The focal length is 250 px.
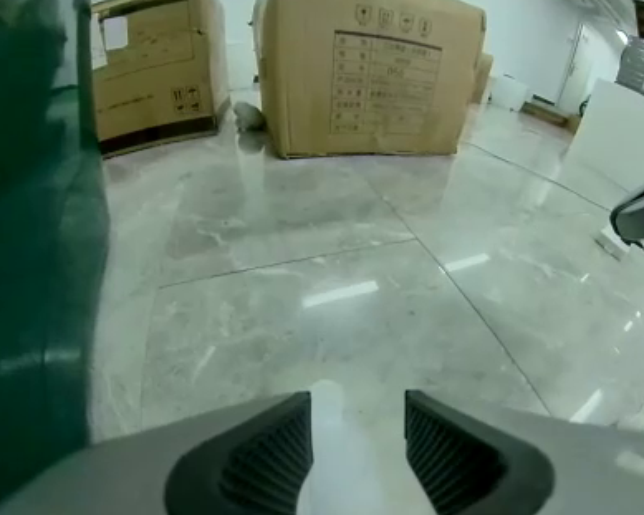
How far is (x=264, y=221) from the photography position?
41.8cm

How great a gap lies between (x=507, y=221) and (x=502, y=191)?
0.535 ft

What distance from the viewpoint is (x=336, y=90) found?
0.528m

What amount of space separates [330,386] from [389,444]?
75 millimetres

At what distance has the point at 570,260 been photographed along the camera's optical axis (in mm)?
349

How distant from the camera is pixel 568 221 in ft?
1.511

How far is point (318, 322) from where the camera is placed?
27.2 cm

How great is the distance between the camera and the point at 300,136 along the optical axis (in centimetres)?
59.3

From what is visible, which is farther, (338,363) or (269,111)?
(269,111)

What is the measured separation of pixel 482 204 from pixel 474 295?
0.970 feet

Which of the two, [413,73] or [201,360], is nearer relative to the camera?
[201,360]

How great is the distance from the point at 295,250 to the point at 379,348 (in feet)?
0.605

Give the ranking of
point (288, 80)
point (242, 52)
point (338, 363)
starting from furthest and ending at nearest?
1. point (242, 52)
2. point (288, 80)
3. point (338, 363)

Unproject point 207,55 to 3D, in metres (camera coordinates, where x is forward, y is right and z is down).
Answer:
(0.658, -0.376, -0.639)

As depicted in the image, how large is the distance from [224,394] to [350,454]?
0.125 metres

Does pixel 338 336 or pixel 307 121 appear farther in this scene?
pixel 307 121

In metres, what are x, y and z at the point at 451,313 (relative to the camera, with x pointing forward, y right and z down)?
(0.275, 0.156, 0.068)

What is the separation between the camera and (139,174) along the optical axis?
60.6 centimetres

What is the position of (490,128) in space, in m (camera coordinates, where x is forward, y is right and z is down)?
(1.222, 0.991, -0.800)

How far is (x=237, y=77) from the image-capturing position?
1.988 m

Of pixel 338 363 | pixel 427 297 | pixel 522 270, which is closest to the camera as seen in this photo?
pixel 338 363

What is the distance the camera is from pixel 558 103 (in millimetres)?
3355

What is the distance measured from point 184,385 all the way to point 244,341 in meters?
0.074
